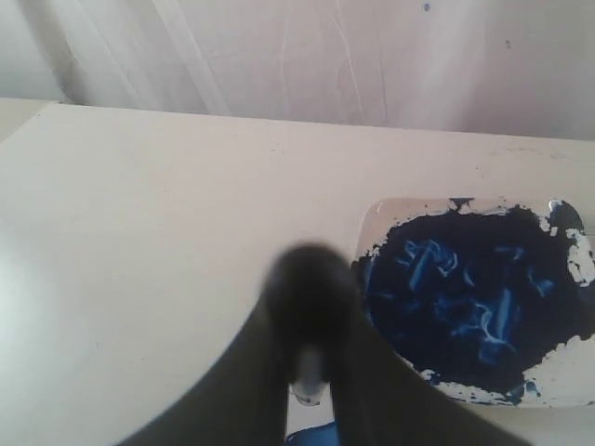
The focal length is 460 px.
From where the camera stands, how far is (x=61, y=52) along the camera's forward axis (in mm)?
1151

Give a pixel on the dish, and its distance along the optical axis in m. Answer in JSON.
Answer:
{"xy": [380, 218], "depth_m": 0.579}

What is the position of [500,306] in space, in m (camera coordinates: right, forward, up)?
(0.206, 0.467, -0.105)

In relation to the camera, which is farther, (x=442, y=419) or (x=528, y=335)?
(x=528, y=335)

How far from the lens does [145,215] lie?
2.383ft

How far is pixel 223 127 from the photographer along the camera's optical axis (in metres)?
0.857

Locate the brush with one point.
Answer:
(308,386)

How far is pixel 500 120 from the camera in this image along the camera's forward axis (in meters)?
0.720

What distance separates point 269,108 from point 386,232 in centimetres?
47.9

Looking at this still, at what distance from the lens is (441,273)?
1.679 ft

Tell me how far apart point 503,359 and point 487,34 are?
17.20 inches

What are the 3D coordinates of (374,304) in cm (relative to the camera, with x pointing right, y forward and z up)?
(8.5, 50.0, -11.1)

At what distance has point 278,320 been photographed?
0.333 feet

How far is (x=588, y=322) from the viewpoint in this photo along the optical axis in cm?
42.7

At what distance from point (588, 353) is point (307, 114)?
63.6 cm

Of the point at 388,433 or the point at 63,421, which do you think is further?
the point at 63,421

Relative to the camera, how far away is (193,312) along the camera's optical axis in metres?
0.566

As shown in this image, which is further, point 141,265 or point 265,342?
point 141,265

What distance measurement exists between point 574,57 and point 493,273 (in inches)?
12.90
